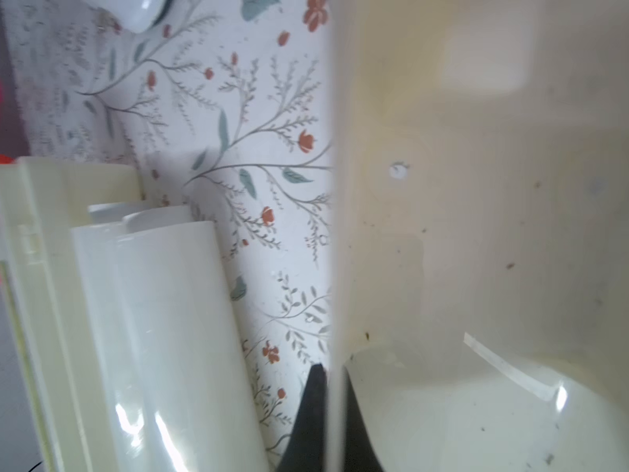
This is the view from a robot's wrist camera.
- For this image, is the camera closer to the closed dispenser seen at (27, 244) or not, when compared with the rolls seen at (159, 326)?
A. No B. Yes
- A
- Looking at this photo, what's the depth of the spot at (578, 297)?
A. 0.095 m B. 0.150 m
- A
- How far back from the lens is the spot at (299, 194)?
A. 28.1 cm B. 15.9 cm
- B
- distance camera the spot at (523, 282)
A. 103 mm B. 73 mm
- A
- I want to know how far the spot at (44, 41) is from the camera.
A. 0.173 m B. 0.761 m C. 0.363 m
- C
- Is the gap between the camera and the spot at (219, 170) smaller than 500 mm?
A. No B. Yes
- B
